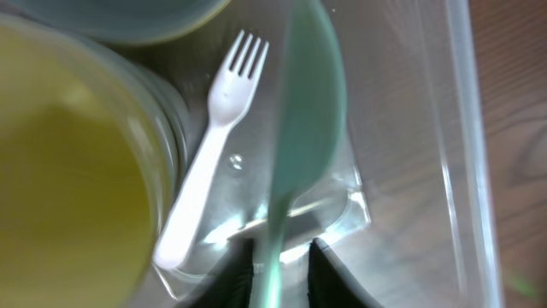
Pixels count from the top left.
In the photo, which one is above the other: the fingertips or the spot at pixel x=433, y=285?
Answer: the fingertips
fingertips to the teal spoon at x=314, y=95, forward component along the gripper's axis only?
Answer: 113 millimeters
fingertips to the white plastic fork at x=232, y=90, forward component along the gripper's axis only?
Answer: 104 millimeters
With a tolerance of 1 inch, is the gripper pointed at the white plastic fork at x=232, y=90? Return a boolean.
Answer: false
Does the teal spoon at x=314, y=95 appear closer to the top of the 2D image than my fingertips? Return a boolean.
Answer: true
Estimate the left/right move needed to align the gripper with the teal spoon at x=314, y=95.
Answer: right 26 millimeters
